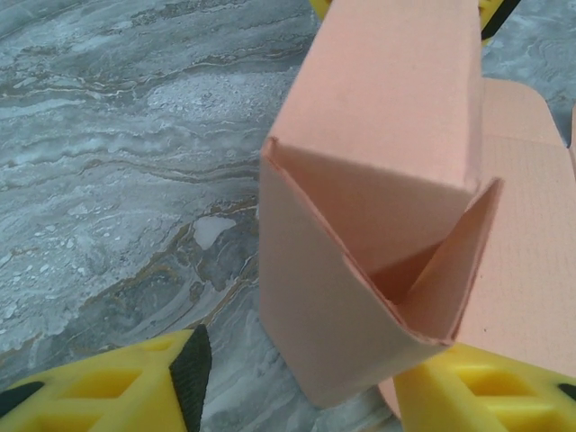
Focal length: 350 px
* **the spot at pixel (473, 25) distance to camera:** 9.5 centimeters.
* **spatial distance the spot at pixel (147, 263) to the spot at pixel (170, 398):** 11.4 centimeters.
* **the spot at pixel (135, 131) distance from lens:** 22.5 centimeters.
* **the spot at pixel (382, 403) compared to the spot at pixel (147, 263), nearer:** The spot at pixel (382, 403).
